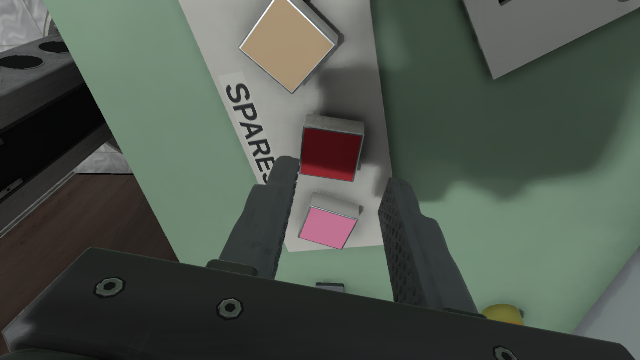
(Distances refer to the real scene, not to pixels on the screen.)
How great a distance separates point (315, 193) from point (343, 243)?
0.039 metres

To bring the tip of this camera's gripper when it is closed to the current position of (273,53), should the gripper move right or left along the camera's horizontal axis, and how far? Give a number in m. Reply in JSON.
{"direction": "left", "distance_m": 0.030}

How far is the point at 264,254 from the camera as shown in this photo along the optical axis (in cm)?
8.9

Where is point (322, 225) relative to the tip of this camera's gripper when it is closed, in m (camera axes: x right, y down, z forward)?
(-0.008, 0.026, 0.058)

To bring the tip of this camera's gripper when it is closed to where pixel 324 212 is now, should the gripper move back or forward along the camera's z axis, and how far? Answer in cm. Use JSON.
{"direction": "forward", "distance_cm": 5.1}

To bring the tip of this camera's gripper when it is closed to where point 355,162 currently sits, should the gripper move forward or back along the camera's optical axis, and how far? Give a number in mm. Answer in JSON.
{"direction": "forward", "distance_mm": 25}

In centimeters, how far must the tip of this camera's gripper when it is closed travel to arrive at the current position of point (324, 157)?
3.0

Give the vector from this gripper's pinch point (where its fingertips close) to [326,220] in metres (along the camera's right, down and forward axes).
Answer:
(-0.005, 0.023, 0.055)

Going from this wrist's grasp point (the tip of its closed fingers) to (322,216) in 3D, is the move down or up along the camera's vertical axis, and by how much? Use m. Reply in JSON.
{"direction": "down", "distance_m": 0.020}

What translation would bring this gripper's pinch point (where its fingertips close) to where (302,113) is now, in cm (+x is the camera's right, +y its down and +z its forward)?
(-1.9, -3.9, 2.6)

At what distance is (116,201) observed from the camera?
1.176 metres

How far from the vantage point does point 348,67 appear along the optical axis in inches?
6.33

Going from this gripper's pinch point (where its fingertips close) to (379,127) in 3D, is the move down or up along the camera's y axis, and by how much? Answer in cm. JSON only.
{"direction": "up", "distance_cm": 3.1}

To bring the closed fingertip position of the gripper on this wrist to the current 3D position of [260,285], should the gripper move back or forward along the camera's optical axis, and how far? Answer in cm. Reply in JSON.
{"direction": "back", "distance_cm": 9.0}

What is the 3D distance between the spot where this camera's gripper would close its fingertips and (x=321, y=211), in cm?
5.4

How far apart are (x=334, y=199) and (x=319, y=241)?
0.103 feet

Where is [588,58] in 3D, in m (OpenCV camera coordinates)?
(0.123, -0.056, 0.151)

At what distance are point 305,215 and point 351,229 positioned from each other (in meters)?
0.031

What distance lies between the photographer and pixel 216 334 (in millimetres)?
52

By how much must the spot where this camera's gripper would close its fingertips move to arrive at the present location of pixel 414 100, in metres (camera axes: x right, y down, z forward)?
(0.040, -0.044, 0.019)
